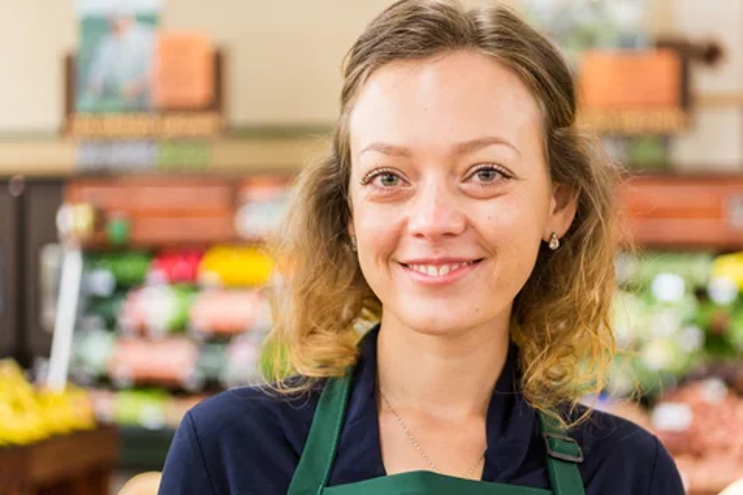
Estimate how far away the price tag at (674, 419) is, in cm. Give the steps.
Edges: (651, 417), (693, 417)
True span: about 22.5 cm
Span in pixels = 693 - 651 = 42 px
Focal length: about 1150 px
Depth = focal length * true span / span in pixels = 1150 * 22.5 / 42 = 616.1 cm
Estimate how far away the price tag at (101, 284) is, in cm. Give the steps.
Edges: (83, 282), (116, 282)
True span: about 23.0 cm
Span in pixels = 116 - 83 = 33 px
Depth = focal length * true span / span in pixels = 1150 * 23.0 / 33 = 801.5 cm
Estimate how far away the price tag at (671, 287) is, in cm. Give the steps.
Edges: (650, 287), (686, 287)
True span: about 21.4 cm
Span in pixels = 686 - 650 = 36 px
Depth = focal length * true span / span in pixels = 1150 * 21.4 / 36 = 683.6 cm
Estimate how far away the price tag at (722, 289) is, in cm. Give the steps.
Edges: (707, 290), (738, 290)
True span: about 18.3 cm
Span in pixels = 738 - 707 = 31 px
Depth = focal length * true span / span in pixels = 1150 * 18.3 / 31 = 678.9 cm
